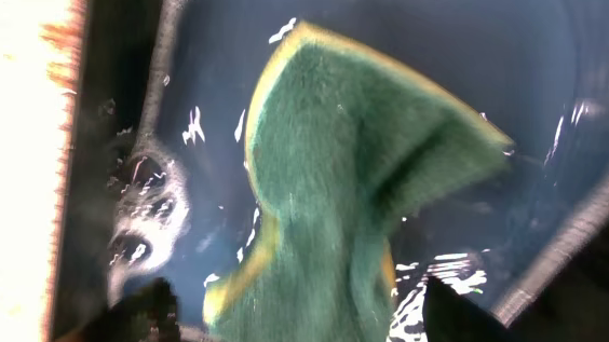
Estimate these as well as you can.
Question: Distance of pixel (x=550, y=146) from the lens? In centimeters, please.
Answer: approximately 12.6 centimeters

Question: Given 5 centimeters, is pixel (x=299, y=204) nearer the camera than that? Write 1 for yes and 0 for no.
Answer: 0

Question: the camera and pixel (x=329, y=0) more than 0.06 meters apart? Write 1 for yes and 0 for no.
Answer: 1

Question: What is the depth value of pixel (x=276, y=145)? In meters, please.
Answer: approximately 0.101 meters

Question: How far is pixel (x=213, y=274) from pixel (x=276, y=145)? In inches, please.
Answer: approximately 2.9 inches

